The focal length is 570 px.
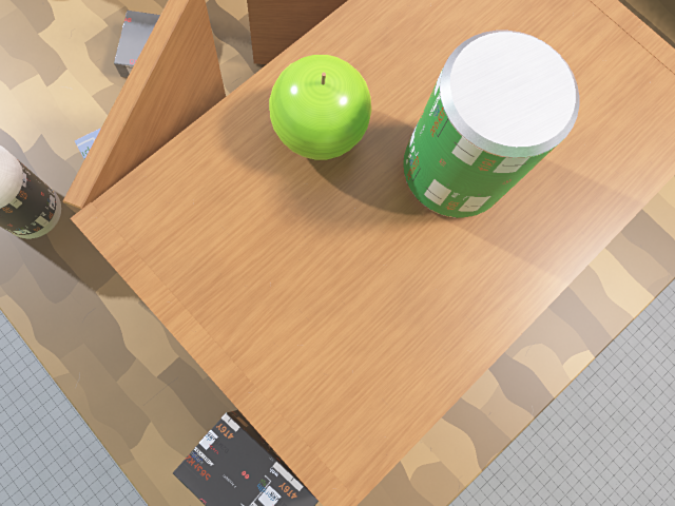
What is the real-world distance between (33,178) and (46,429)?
901 mm

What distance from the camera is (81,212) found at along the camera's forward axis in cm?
37.7

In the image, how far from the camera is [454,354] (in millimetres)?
374

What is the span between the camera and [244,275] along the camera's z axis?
375 millimetres

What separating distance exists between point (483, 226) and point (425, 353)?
0.319 feet

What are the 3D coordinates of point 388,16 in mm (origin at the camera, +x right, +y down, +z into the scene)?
(38, -178, 432)

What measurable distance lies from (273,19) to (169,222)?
331mm

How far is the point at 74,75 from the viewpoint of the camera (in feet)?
2.22

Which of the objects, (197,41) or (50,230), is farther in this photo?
(50,230)

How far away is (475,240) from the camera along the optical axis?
394 mm

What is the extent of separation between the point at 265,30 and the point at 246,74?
7.6 centimetres

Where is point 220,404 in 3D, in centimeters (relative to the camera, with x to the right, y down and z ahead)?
(-12.2, 15.9, 59.8)

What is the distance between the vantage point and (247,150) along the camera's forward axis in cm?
39.7

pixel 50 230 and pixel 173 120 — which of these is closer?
pixel 173 120

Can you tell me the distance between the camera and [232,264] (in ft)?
1.24

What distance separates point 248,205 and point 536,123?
18.9cm

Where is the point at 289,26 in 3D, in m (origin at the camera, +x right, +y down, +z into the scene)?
(-0.053, -0.248, 0.626)

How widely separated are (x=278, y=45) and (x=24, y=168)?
305 mm

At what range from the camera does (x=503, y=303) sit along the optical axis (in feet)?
1.26

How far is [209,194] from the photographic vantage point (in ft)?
1.27
